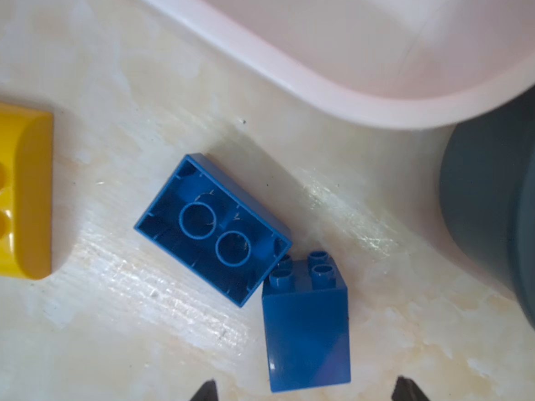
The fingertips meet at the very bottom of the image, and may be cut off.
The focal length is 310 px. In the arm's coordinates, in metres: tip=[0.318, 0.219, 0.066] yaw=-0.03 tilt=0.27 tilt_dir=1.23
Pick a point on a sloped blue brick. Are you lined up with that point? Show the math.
Sloped blue brick: at (307, 335)
Where the gripper would land: (297, 352)
Offset right in the image ~ 0.004 m
Offset up in the image ~ 0.006 m
Image right, in the arm's axes = (cos(yaw), sin(yaw)) = (cos(-0.03), sin(-0.03)) = (1.000, -0.030)
Image up, in the arm's axes = (-sin(yaw), cos(yaw)) = (0.030, 1.000)
Move = offset right * image right + offset up * image up = 0.004 * (1.000, -0.030) + 0.006 * (0.030, 1.000) = (0.004, 0.006) m
New position = tip + move = (0.318, 0.219) + (0.004, 0.006) = (0.322, 0.225) m
Length of the move = sqrt(0.004**2 + 0.006**2) = 0.007 m
Lined up (within 0.02 m)? 0.007 < 0.02, so yes
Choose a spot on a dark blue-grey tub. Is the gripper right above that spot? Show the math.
Dark blue-grey tub: at (529, 265)
Where the gripper would land: (297, 352)
Offset right in the image ~ 0.055 m
Offset up in the image ~ 0.044 m
Image right, in the arm's axes = (cos(yaw), sin(yaw)) = (cos(-0.03), sin(-0.03)) = (1.000, -0.030)
Image up, in the arm's axes = (-sin(yaw), cos(yaw)) = (0.030, 1.000)
Move = offset right * image right + offset up * image up = 0.055 * (1.000, -0.030) + 0.044 * (0.030, 1.000) = (0.056, 0.042) m
New position = tip + move = (0.318, 0.219) + (0.056, 0.042) = (0.374, 0.261) m
Length of the move = sqrt(0.056**2 + 0.042**2) = 0.070 m
Lined up (within 0.02 m)? 0.070 >= 0.02, so no
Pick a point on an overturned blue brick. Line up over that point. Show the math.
Overturned blue brick: at (212, 229)
Where the gripper would land: (297, 352)
Offset right in the image ~ -0.030 m
Offset up in the image ~ 0.043 m
Image right, in the arm's axes = (cos(yaw), sin(yaw)) = (cos(-0.03), sin(-0.03)) = (1.000, -0.030)
Image up, in the arm's axes = (-sin(yaw), cos(yaw)) = (0.030, 1.000)
Move = offset right * image right + offset up * image up = -0.030 * (1.000, -0.030) + 0.043 * (0.030, 1.000) = (-0.029, 0.044) m
New position = tip + move = (0.318, 0.219) + (-0.029, 0.044) = (0.289, 0.263) m
Length of the move = sqrt((-0.029)**2 + 0.044**2) = 0.053 m
Lined up to begin with (within 0.02 m)? 0.053 >= 0.02, so no
